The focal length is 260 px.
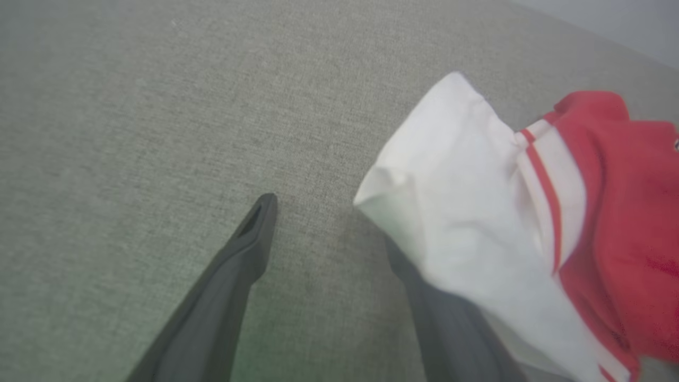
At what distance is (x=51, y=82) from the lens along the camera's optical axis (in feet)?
0.428

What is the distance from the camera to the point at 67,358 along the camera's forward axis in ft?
0.271

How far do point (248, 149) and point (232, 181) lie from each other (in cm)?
1.8

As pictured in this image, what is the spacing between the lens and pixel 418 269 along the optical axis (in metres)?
0.070

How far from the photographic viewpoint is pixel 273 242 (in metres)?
0.108

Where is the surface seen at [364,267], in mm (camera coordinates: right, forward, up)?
(11, 109, -36)

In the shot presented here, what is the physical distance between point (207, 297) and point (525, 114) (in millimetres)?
199

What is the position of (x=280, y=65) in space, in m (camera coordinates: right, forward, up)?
(-0.034, 0.154, 0.069)

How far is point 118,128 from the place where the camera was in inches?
4.79

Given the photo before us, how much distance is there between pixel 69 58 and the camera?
0.457 ft

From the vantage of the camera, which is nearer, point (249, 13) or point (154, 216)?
point (154, 216)

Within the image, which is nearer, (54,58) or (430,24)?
(54,58)

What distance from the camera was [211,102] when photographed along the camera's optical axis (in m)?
0.134

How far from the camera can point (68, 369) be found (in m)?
0.082

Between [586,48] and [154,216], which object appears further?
[586,48]

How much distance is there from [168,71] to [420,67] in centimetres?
15.3

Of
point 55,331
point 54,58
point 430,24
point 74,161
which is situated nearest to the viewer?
point 55,331

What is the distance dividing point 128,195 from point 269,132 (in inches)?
2.61

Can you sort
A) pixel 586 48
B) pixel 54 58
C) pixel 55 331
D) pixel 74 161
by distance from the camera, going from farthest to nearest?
pixel 586 48 → pixel 54 58 → pixel 74 161 → pixel 55 331

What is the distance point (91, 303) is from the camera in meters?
0.090

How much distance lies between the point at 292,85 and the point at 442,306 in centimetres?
13.0

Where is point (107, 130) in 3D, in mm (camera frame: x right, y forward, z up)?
(-110, 121, 24)

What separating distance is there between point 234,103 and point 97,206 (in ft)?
0.249
